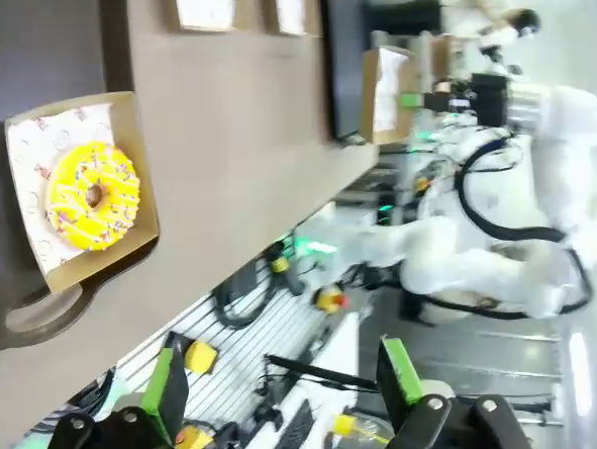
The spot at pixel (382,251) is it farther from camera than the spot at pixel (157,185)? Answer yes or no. Yes.
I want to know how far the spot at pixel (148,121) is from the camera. ~36.7 cm.
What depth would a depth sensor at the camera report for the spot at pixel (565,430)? ~239.3 cm.
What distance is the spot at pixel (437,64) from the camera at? ~213.7 cm.
